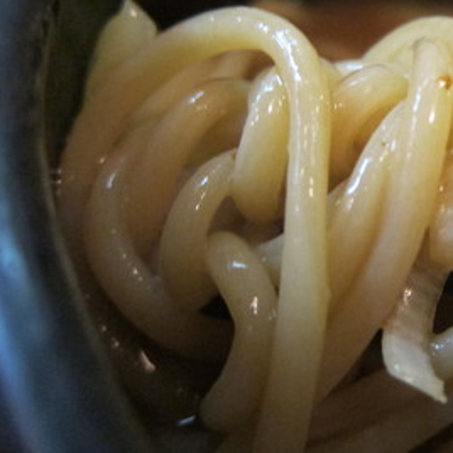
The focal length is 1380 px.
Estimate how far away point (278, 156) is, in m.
0.185
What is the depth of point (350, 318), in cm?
18.0
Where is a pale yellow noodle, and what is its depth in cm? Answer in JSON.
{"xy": [398, 213], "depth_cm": 17.9}
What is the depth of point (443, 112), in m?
0.183
